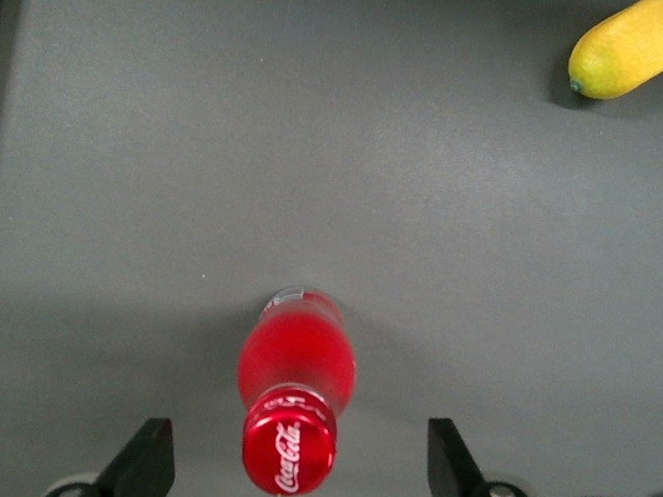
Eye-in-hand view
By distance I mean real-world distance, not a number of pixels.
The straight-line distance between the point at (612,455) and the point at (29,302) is 41 cm.
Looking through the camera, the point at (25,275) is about 30 cm away.
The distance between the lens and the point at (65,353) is 30 cm.
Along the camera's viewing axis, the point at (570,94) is 32 cm out.
